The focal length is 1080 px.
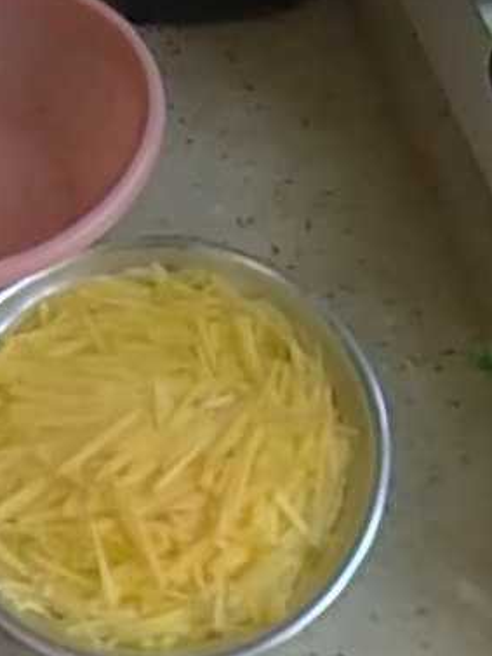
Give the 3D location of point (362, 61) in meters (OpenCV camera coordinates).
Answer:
(0.096, -0.218, 0.880)

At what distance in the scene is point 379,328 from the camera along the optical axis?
76.0cm

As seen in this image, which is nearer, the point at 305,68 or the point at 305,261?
the point at 305,261

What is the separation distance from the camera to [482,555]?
2.236 feet

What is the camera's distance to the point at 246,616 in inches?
23.00

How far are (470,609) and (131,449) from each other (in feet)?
0.70

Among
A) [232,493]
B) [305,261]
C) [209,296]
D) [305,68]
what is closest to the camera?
[232,493]

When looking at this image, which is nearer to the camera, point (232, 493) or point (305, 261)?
point (232, 493)

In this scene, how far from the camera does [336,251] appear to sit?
2.591ft

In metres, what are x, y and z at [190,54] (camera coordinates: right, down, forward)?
(-0.046, -0.232, 0.898)

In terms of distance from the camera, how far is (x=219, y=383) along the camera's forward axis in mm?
646

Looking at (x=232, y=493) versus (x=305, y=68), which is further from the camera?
(x=305, y=68)

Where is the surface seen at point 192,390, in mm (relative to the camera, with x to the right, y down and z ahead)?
(-32, 35, 640)

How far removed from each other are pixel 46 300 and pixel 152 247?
76 mm

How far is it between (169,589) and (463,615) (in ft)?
0.59

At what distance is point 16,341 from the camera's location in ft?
2.15

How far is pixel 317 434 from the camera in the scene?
0.63 meters

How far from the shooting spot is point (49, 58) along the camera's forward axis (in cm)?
78.8

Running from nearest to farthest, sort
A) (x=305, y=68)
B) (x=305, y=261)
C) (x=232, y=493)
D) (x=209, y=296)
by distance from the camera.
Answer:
(x=232, y=493) → (x=209, y=296) → (x=305, y=261) → (x=305, y=68)

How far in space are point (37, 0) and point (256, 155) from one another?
0.21 m

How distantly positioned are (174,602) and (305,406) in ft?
0.43

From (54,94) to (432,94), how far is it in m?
0.29

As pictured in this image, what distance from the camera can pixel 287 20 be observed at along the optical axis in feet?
3.03
